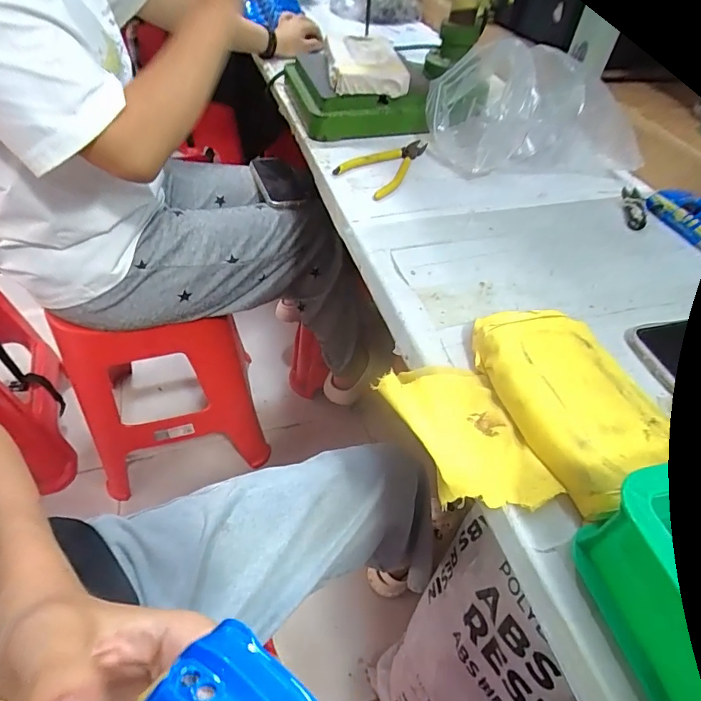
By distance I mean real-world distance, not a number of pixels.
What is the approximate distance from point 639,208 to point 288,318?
867 millimetres

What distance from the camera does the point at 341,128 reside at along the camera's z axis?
64.0 centimetres

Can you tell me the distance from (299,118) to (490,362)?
518 mm

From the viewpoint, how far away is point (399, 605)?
92.4 centimetres

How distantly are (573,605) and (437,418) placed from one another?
13.7 centimetres

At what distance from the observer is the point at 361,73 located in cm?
63.8

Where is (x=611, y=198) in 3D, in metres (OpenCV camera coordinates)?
(0.347, -0.203, 0.598)

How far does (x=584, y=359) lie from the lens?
34.7 cm

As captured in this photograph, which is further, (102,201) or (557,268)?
(102,201)

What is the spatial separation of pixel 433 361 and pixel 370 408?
0.84 m

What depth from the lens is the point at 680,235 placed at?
53.7 centimetres

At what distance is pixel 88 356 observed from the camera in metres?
0.77

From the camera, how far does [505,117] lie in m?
0.56

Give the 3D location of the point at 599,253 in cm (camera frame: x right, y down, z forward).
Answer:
(27.7, -10.8, 49.8)

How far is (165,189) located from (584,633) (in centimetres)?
84.4

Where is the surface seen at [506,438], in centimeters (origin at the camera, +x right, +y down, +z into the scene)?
(11.2, 6.3, 32.3)

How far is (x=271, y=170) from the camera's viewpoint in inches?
34.18

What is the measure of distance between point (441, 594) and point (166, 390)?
87.9 cm

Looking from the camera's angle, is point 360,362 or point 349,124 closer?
point 349,124

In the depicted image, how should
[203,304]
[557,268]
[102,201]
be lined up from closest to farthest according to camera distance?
1. [557,268]
2. [102,201]
3. [203,304]

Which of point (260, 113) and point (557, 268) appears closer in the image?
point (557, 268)

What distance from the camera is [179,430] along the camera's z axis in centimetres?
92.6

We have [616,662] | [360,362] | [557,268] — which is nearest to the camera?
[616,662]
